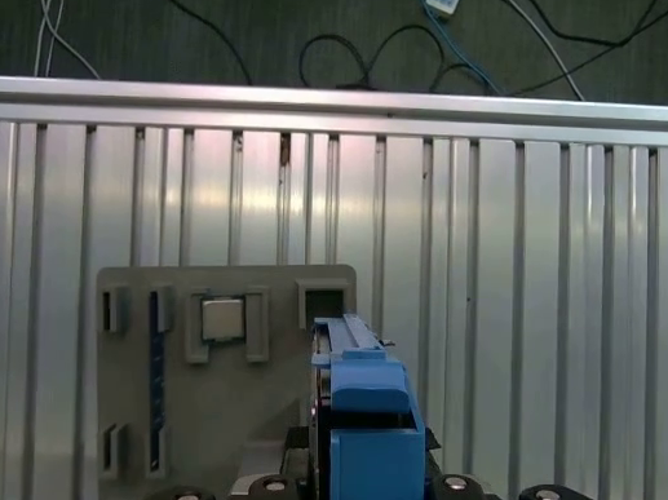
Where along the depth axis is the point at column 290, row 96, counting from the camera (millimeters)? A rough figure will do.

428 mm

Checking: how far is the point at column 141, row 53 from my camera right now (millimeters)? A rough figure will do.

1261 mm

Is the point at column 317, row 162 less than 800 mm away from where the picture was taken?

yes

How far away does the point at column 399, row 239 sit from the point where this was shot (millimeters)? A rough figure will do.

432 mm

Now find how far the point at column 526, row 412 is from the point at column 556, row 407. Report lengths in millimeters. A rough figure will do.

27 mm

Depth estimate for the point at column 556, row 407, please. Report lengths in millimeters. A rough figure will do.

438 mm

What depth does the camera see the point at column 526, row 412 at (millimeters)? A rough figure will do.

434 mm

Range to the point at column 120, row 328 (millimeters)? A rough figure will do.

394 mm

